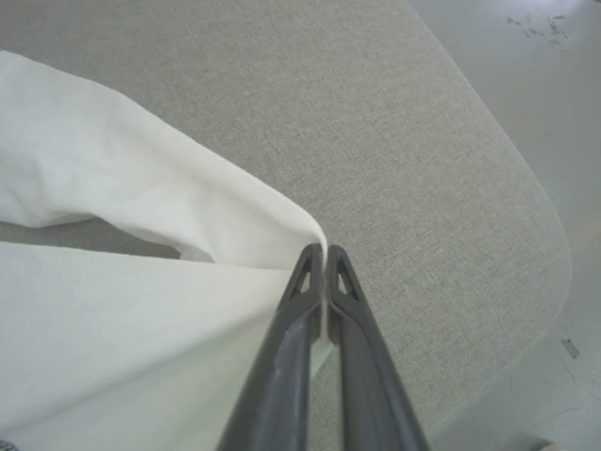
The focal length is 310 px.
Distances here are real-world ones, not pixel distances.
Q: Between point 78,191 and point 220,125, how far is it?
A: 82 mm
Q: Point 78,191 and point 164,64: which of them is farther from the lens?
A: Point 164,64
Q: Check if point 220,125 is closer to camera than point 416,79. Write 1 for yes and 0 for no.
A: 1
Q: For point 115,78 and point 141,217, whose distance to the camera is larger?
A: Point 115,78
